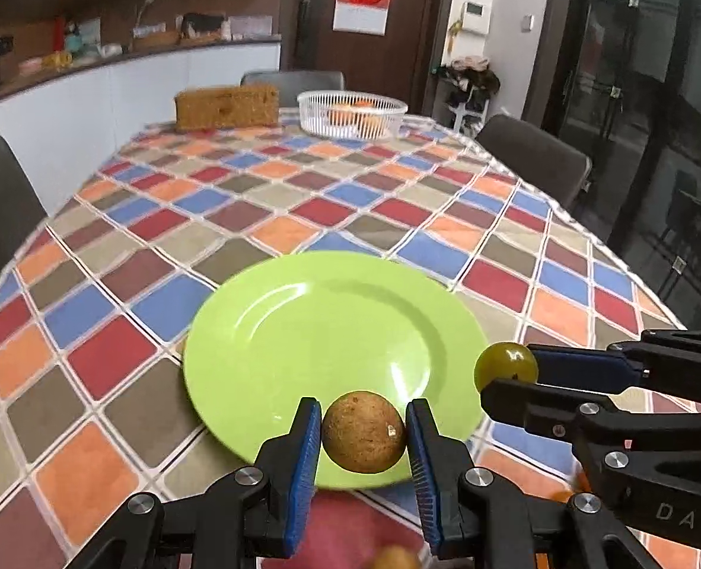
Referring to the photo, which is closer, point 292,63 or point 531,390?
point 531,390

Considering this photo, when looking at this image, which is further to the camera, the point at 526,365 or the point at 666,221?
the point at 666,221

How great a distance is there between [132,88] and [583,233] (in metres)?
1.98

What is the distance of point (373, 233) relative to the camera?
1.378 ft

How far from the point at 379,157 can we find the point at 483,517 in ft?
2.21

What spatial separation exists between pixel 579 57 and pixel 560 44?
116 millimetres

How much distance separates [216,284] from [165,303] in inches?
2.03

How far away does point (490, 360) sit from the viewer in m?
0.14

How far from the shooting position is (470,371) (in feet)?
0.80

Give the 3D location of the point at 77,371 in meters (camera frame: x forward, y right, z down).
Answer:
(0.224, -0.217, 0.063)

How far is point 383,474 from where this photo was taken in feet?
0.58

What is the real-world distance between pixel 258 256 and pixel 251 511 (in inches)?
12.34

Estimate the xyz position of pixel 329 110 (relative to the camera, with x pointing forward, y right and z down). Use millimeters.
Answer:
(734, -48, -382)

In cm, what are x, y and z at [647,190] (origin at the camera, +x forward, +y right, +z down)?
(104.2, 115.1, -40.2)

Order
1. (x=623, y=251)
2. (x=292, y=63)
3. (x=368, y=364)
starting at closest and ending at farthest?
(x=368, y=364) < (x=623, y=251) < (x=292, y=63)

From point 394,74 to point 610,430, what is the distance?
8.209 ft

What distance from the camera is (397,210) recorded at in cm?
47.8

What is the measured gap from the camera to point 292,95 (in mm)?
1089

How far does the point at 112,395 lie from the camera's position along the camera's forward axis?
0.701 ft

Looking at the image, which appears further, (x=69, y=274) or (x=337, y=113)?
(x=337, y=113)

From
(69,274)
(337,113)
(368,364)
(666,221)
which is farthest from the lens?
(666,221)

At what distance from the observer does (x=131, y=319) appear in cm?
27.5

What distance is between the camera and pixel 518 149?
0.73m
